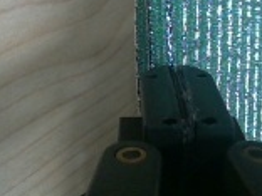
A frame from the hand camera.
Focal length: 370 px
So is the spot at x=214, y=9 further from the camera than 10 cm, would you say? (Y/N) Y
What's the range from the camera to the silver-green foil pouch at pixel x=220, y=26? approximately 13.6 cm
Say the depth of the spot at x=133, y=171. approximately 7.0 cm
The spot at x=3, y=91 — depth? approximately 14.8 cm
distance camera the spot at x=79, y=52 approximately 15.2 cm
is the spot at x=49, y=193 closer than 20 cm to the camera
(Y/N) Y
